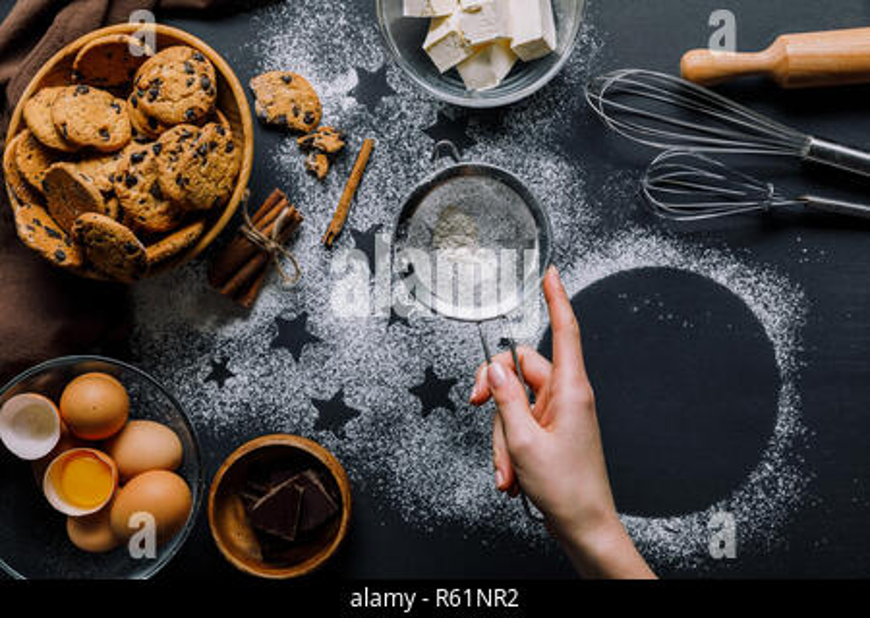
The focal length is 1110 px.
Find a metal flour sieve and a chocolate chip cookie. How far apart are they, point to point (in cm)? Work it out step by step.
Metal flour sieve: at (474, 246), depth ≈ 78.1 cm
Chocolate chip cookie: at (144, 192), depth ≈ 72.2 cm
Offset across the image ≈ 21.9 cm
Depth offset = 78.1 - 72.2 = 5.9 cm
Distance = √(offset across the image² + depth offset²) = √(21.9² + 5.9²) = 22.7 cm
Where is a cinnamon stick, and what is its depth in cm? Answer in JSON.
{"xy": [250, 255], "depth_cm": 78.3}
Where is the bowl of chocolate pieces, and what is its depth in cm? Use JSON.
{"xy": [279, 506], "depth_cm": 74.4}
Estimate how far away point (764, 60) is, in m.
0.766
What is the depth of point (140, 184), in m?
0.722
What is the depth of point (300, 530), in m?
0.748
